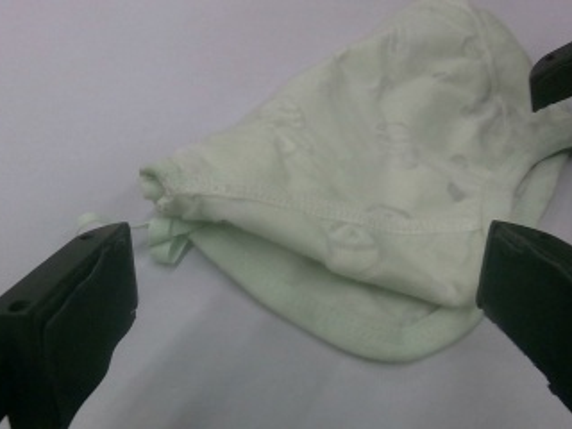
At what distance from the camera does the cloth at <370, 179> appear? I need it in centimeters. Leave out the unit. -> 16.1
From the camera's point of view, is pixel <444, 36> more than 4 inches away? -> yep
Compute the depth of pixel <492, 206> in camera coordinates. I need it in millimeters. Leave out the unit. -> 169
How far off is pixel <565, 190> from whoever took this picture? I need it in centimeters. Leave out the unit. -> 18.3
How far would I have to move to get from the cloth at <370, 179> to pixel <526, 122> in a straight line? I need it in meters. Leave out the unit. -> 0.107
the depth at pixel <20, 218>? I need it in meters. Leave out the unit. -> 0.146
